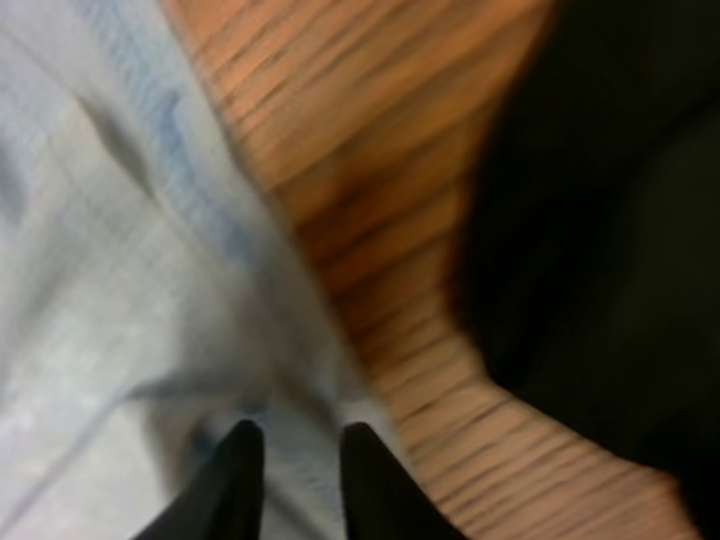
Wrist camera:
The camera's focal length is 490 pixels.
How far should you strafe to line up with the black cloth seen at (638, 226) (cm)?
6.2 centimetres right
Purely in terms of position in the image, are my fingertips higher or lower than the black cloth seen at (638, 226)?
lower
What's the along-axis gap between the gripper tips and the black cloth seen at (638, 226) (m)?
0.013 metres
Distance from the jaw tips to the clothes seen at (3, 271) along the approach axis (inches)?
1.1 inches
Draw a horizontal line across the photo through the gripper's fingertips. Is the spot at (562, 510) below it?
yes
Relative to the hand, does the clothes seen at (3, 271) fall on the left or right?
left
